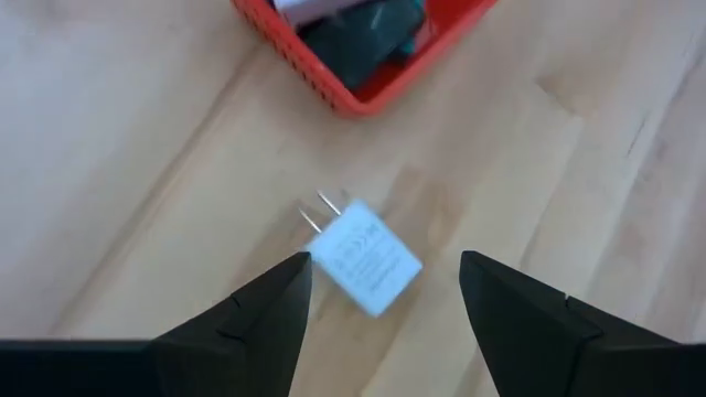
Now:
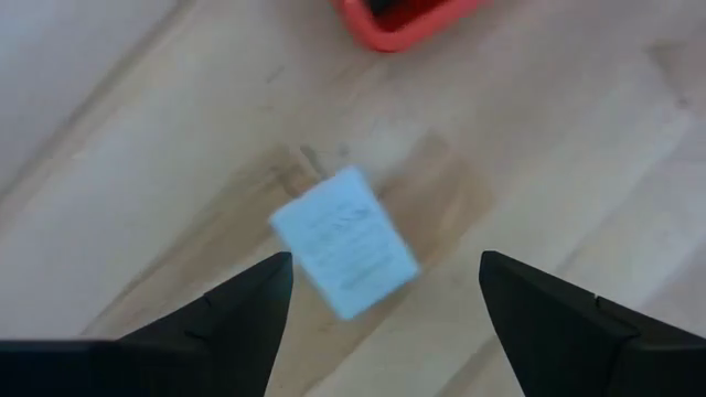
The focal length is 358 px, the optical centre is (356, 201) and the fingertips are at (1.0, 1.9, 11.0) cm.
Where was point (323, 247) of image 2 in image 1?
[349, 261]
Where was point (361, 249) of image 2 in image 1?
[376, 257]
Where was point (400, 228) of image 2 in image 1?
[401, 238]
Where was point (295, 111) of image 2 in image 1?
[303, 172]
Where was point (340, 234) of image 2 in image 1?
[359, 248]
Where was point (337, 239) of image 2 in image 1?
[357, 253]
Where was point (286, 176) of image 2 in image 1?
[306, 221]
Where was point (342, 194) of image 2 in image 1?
[354, 219]
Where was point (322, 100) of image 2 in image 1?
[321, 160]
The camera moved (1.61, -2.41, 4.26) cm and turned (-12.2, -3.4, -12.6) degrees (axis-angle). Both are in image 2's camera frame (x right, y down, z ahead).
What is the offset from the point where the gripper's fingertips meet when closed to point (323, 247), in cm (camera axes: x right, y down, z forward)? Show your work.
Match in image 1: (349, 261)
Lens distortion: small
Without the rotation = (349, 261) rotated by (12.2, 3.4, 12.6) degrees = (366, 184)
Parallax in y = 184 - 247 = -63 px
Pixels from centre = 184 - 201 = -17 px
Depth = (focal length * move down - pixels from centre * move ahead) / parallax = (358 * (-2.41) - (-17) * 4.26) / (-63) = (-862.78 - (-72.42)) / (-63) = -790.36 / (-63) = 12.5 cm
Right of the camera = (x - centre x) * depth / focal length = (323 - 356) * 12.5 / 358 = -1.2 cm
Down from the camera = (y - centre y) * depth / focal length = (247 - 201) * 12.5 / 358 = 1.6 cm
Offset = (right, down, depth) - fingertips = (-1.2, 1.6, 12.5) - (1.0, 1.9, 11.0) = (-2.2, -0.3, 1.5) cm
Between the fingers? no
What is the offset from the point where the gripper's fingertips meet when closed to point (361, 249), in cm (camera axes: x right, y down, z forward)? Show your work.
Match in image 1: (376, 257)
Lens distortion: small
Without the rotation = (376, 257) rotated by (12.2, 3.4, 12.6) degrees = (393, 186)
Parallax in y = 186 - 249 = -63 px
Pixels from centre = 186 - 201 = -15 px
Depth = (focal length * move down - pixels from centre * move ahead) / parallax = (358 * (-2.41) - (-15) * 4.26) / (-63) = (-862.78 - (-63.9)) / (-63) = -798.88 / (-63) = 12.7 cm
Right of the camera = (x - centre x) * depth / focal length = (361 - 356) * 12.7 / 358 = 0.2 cm
Down from the camera = (y - centre y) * depth / focal length = (249 - 201) * 12.7 / 358 = 1.7 cm
Offset = (right, down, depth) - fingertips = (0.2, 1.7, 12.7) - (1.0, 1.9, 11.0) = (-0.8, -0.2, 1.7) cm
Between the fingers? no
